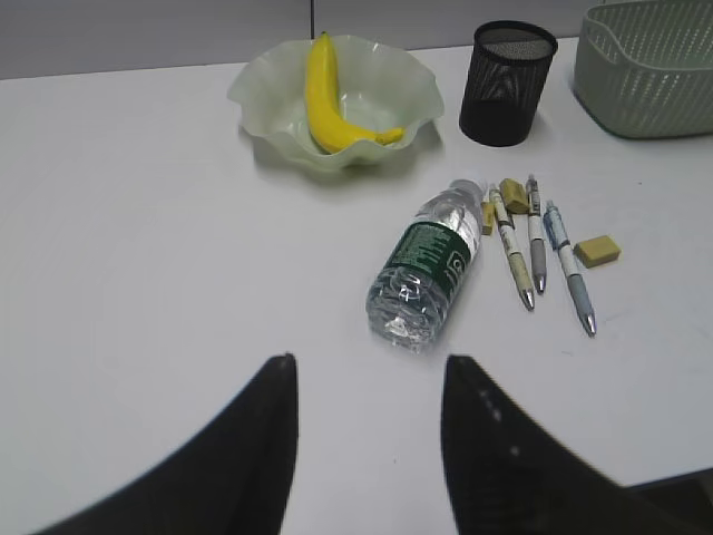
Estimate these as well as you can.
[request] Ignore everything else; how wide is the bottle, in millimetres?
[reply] Around 54 mm across.
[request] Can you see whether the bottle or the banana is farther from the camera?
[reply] The banana is further away.
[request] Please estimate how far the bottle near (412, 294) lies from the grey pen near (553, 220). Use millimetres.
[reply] They're about 192 mm apart.
